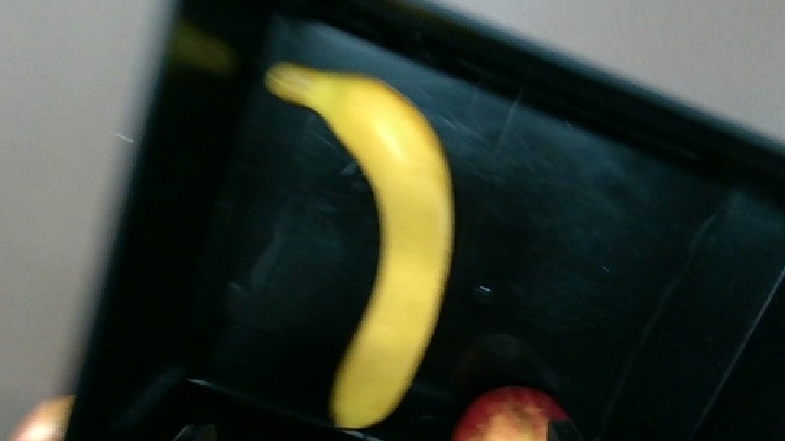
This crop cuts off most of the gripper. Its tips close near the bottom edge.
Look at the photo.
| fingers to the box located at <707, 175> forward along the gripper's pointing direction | 13.6cm |
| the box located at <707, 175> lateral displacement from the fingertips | right 16.1cm |
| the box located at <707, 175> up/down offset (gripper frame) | up 7.6cm |
